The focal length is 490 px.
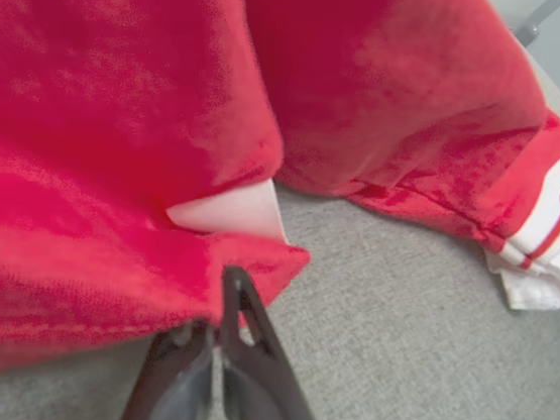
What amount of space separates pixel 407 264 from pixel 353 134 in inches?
2.65

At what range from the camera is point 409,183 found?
0.582ft

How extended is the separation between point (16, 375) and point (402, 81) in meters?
0.105

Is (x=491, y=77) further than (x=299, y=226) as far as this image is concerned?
No

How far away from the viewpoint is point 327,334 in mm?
144

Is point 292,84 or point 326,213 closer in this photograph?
point 292,84

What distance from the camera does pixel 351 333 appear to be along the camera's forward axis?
15.0cm

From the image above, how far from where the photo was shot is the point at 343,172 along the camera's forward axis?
148 millimetres

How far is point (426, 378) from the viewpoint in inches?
6.35

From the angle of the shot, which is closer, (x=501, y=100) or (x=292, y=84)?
(x=292, y=84)

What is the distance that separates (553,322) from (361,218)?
0.119 m

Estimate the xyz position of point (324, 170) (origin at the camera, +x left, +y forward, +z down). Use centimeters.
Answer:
(-1.3, 14.6, -1.1)

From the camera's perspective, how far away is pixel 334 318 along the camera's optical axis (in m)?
0.148

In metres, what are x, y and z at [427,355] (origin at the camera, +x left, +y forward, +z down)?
(-0.049, 0.166, 0.048)

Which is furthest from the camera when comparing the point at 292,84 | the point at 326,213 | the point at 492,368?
the point at 492,368

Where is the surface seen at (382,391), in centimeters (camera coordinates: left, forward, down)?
(-3.1, 14.7, 5.4)

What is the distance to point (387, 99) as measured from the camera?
12.3 cm

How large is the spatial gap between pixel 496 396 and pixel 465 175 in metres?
0.080

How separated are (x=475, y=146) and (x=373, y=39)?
0.075 m

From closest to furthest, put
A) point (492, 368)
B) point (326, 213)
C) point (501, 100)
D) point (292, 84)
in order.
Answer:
point (292, 84)
point (501, 100)
point (326, 213)
point (492, 368)

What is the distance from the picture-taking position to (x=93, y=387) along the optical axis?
0.098m

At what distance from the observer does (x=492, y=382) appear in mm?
183

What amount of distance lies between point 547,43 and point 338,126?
3.989 feet
